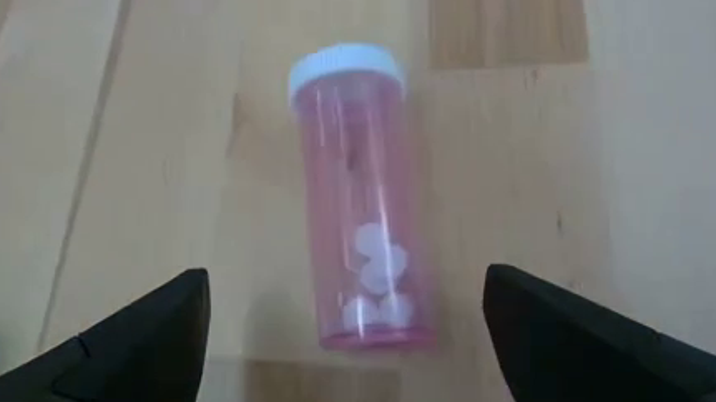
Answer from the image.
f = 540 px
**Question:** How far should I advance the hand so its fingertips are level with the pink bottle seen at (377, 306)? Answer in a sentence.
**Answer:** Counting only the direction the gripper points, the pink bottle is ahead of the jaw tips by 0.7 cm.

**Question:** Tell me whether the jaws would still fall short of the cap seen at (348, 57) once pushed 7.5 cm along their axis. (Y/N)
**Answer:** N

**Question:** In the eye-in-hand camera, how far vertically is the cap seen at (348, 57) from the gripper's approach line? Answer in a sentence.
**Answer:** The up/down offset of the cap seen at (348, 57) from the tool axis, in the end effector's frame, is 4.3 cm up.

